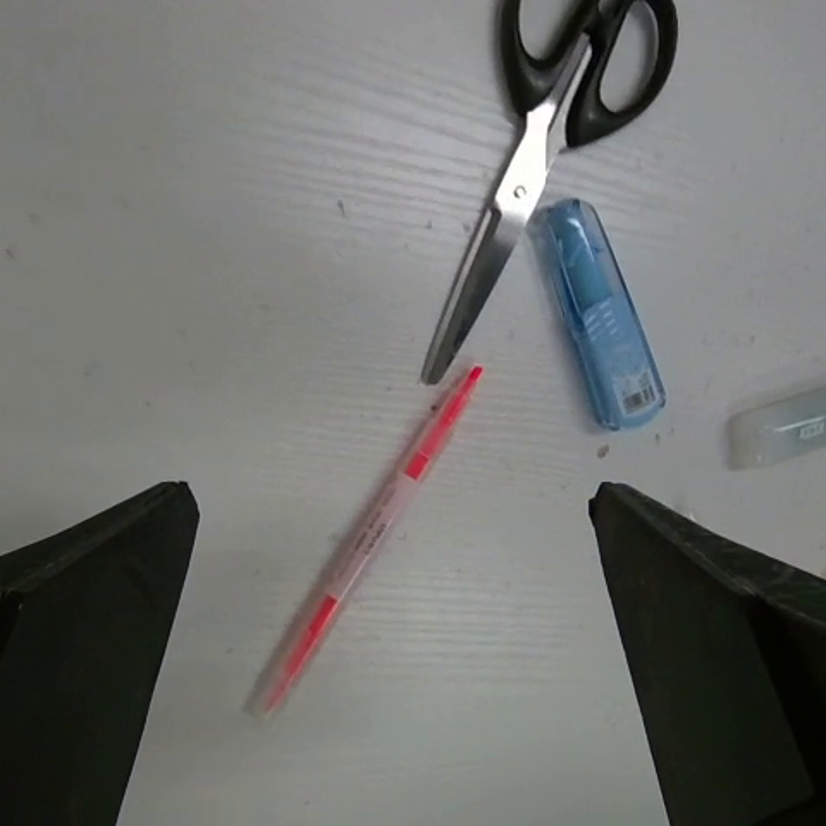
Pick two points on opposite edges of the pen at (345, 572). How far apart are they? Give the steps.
Real size ≈ 14.0 cm
Endpoints: (256, 715), (475, 366)
Size in the image = √((475 − 256)² + (715 − 366)²) = 412 px
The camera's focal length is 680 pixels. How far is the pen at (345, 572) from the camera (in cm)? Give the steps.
Depth = focal length × real size ÷ size in the image = 680 × 14.0 ÷ 412 = 23.1 cm
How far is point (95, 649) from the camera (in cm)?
10.5
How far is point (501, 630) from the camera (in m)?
0.252
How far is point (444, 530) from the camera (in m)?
0.240
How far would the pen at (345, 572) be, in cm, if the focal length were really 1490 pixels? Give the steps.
Depth = focal length × real size ÷ size in the image = 1490 × 14.0 ÷ 412 = 50.6 cm
